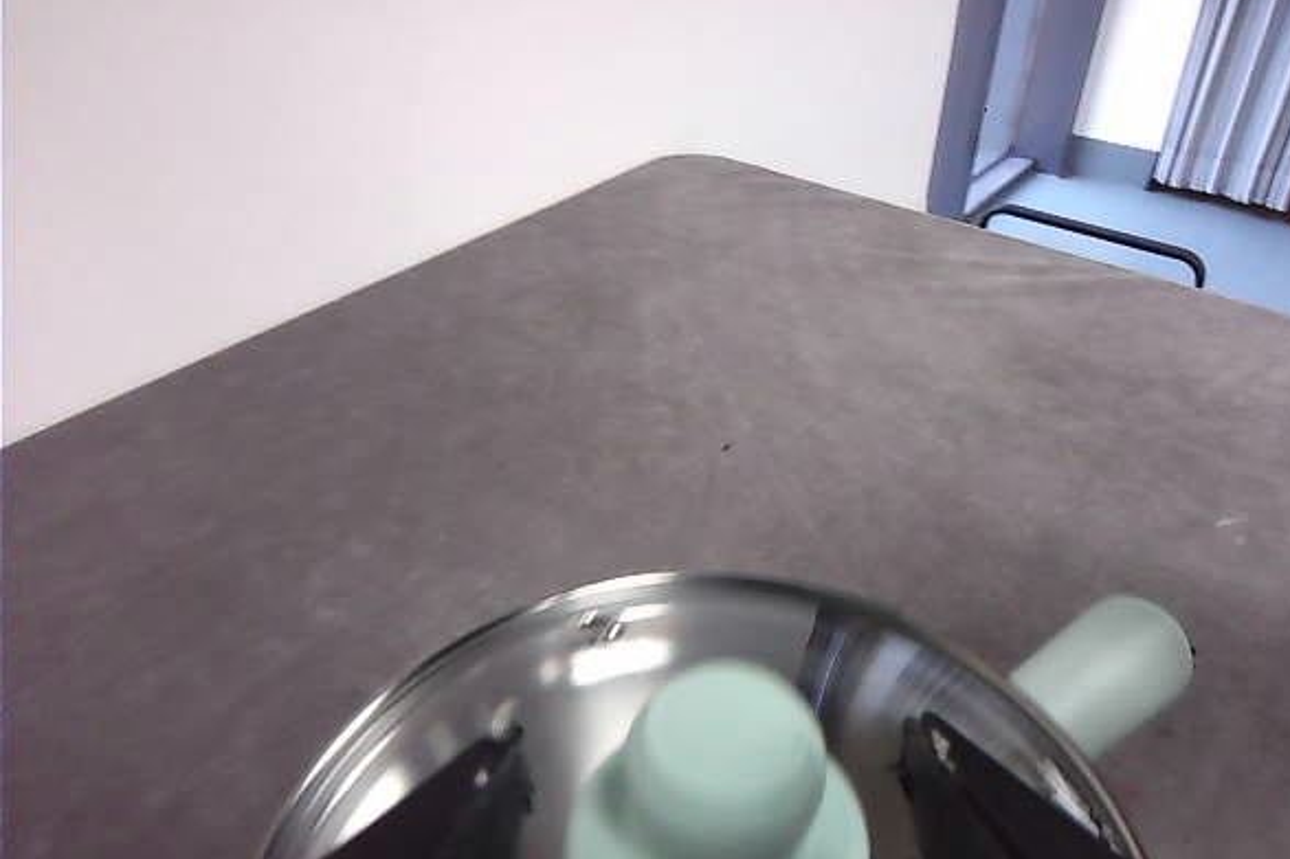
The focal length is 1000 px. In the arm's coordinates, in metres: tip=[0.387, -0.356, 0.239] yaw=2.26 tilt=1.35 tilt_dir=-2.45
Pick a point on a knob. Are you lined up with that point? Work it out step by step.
Knob: at (726, 829)
Where the gripper would land, going straight down: (722, 827)
Offset right in the image ~ 0.001 m
Offset up in the image ~ -0.001 m
Image right, in the arm's axes = (cos(yaw), sin(yaw)) = (cos(2.26), sin(2.26)) = (-0.636, 0.772)
Image up, in the arm's axes = (-sin(yaw), cos(yaw)) = (-0.772, -0.636)
Move = offset right * image right + offset up * image up = 0.001 * (-0.636, 0.772) + (-0.001) * (-0.772, -0.636) = (0.000, 0.001) m
New position = tip + move = (0.387, -0.356) + (0.000, 0.001) = (0.387, -0.355) m
Distance to move = sqrt(0.000**2 + 0.001**2) = 0.001 m
Lined up (within 0.02 m)? 0.001 < 0.02, so yes
